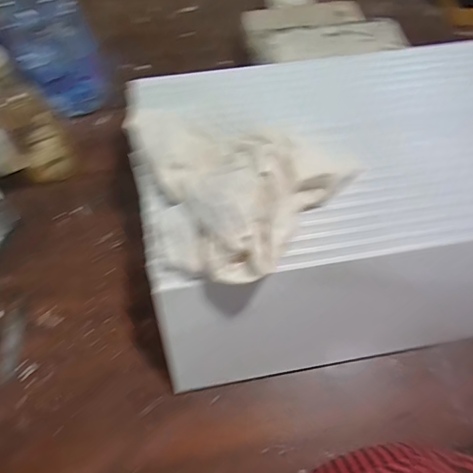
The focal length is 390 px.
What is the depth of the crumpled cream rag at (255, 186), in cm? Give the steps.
Edge pixels: (126, 130), (360, 168)
Real span ≈ 27.0 cm
Span in pixels = √((360 - 126)² + (168 - 130)²) = 237 px
Distance from the camera = focal length · real span / span in pixels = 390 · 27.0 / 237 = 44.4 cm
